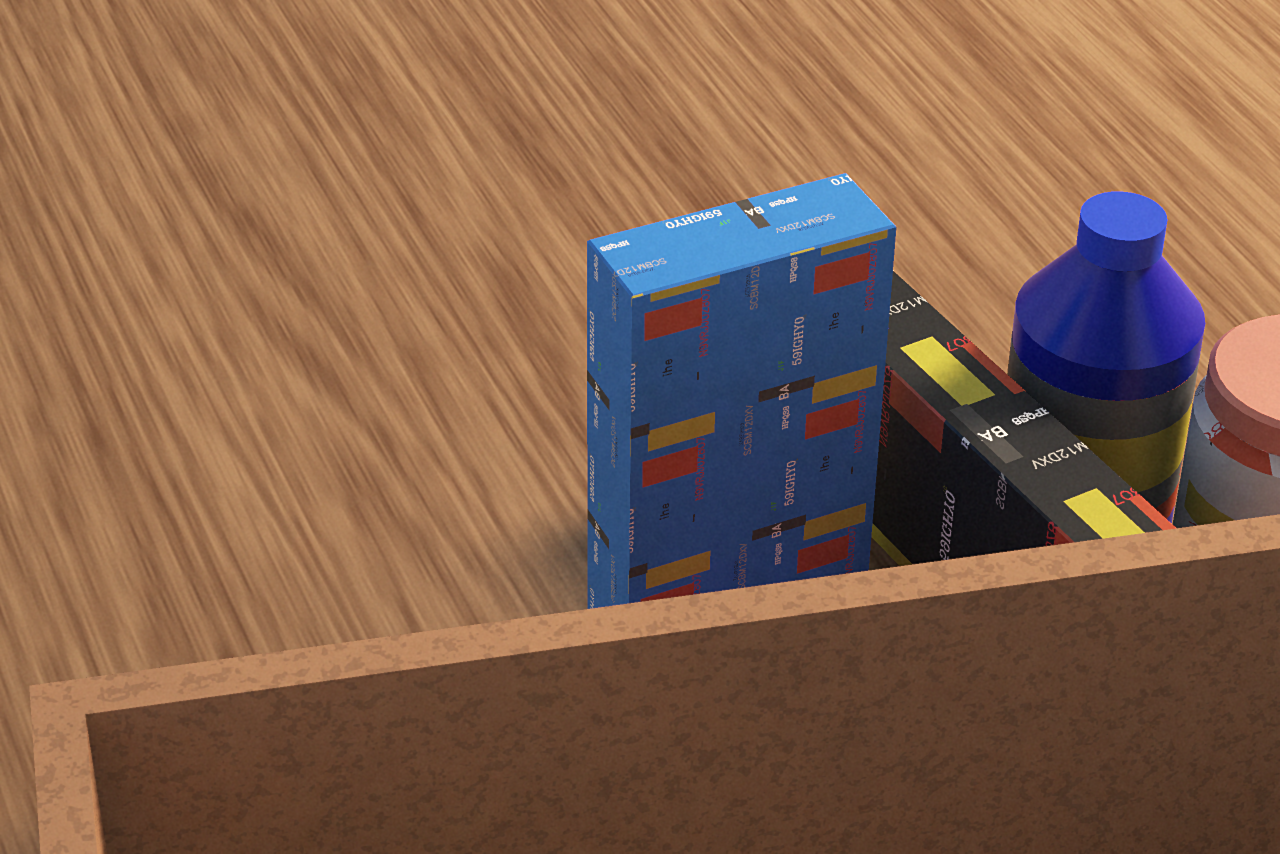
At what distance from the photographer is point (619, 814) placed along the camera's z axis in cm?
80.9

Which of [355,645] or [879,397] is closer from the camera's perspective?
[355,645]

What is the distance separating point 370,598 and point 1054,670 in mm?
309

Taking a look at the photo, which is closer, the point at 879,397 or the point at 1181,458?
the point at 879,397

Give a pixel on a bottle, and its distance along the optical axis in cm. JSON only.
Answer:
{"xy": [1115, 344], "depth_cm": 98.5}

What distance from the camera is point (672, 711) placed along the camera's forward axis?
78.8 centimetres

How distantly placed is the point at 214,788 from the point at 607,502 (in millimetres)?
233

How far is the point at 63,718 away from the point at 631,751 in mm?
158

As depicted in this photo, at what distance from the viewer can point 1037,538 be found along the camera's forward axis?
0.952 meters

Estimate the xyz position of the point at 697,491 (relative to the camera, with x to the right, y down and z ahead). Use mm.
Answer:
(19, 22, 954)

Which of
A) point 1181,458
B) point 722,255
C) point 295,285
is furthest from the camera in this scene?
point 295,285

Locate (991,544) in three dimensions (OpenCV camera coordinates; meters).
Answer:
(0.122, 0.041, 0.981)

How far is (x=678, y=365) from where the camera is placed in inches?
36.05

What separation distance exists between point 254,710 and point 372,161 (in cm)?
53.6

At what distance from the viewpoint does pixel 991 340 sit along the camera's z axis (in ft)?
3.792

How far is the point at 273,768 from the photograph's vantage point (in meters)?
0.769

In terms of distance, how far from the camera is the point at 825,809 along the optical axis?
82.7 cm

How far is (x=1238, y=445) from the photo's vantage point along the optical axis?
97.1 cm
